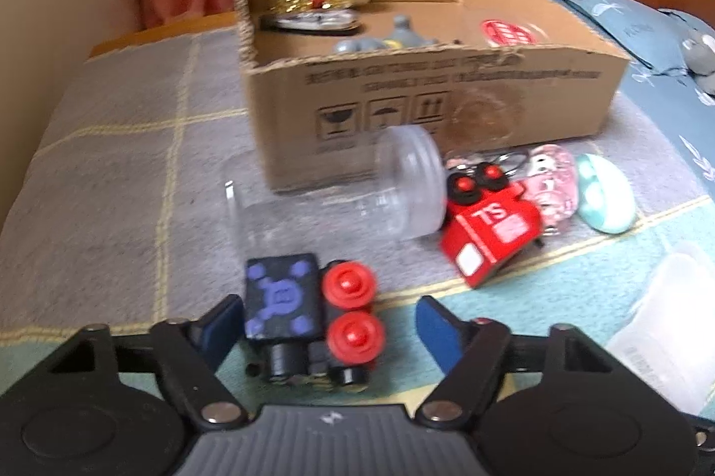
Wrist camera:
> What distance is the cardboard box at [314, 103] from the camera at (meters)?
The cardboard box at [314, 103] sits about 0.159 m away.
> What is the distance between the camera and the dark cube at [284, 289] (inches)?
5.2 in, roughly.
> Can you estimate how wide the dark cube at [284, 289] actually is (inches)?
Something like 1.1 in.
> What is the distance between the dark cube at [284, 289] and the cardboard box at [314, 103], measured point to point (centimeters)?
Around 8.0 cm.
